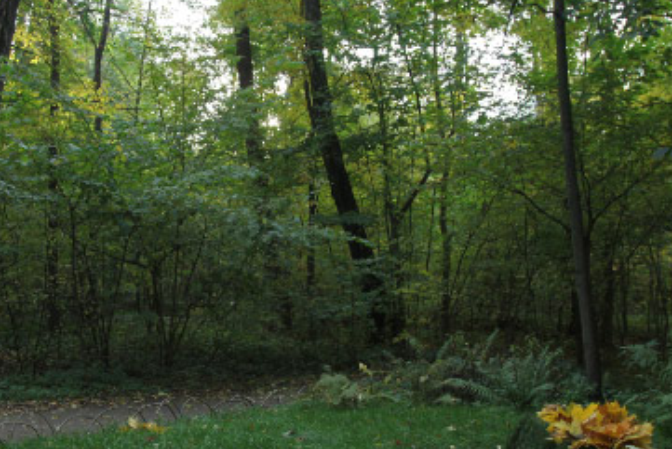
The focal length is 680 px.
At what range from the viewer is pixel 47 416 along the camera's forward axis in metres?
7.47

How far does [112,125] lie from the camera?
996 cm

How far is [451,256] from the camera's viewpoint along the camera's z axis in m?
14.0

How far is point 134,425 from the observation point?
541 cm

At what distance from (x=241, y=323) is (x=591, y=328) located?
543 centimetres

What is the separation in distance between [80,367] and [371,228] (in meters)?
6.64

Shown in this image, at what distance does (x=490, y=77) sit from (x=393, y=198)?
10.5 ft

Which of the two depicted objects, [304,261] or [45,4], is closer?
[304,261]

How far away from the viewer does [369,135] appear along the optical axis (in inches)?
513

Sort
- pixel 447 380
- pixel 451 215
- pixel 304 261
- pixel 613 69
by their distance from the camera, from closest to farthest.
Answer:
pixel 447 380 → pixel 613 69 → pixel 304 261 → pixel 451 215

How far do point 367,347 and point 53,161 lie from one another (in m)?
6.39

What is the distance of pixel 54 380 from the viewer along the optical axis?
898 centimetres

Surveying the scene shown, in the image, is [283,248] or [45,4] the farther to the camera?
[45,4]

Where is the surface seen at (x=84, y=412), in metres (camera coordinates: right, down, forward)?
(-3.02, 2.27, 7.87)

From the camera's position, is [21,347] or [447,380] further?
[21,347]

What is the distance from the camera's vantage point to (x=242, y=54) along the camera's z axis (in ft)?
50.2

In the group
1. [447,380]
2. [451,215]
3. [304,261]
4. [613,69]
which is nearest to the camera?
[447,380]

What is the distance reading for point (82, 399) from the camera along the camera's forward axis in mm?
8652

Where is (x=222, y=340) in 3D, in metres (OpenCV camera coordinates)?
(-1.83, 1.85, 10.78)

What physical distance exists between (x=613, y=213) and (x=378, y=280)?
13.0 ft

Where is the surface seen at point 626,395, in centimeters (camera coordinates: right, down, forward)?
(297, 179, 765)

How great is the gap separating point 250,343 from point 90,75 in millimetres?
18504

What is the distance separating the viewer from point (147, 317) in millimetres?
10096
